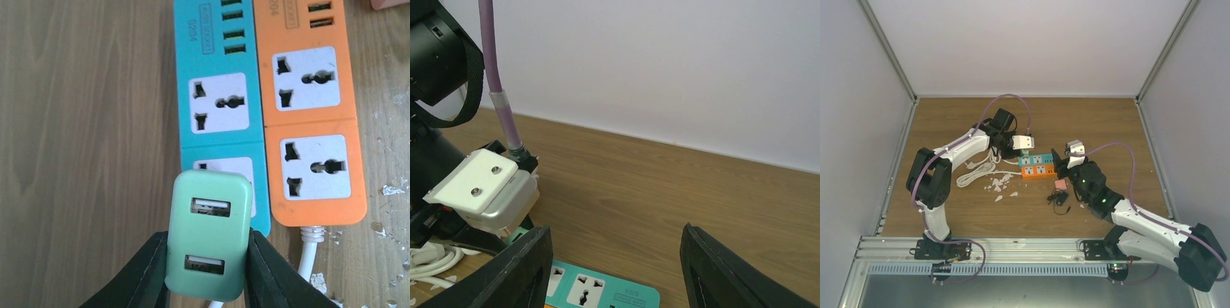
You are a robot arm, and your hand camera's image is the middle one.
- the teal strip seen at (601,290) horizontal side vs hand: left
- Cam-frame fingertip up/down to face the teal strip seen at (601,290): down
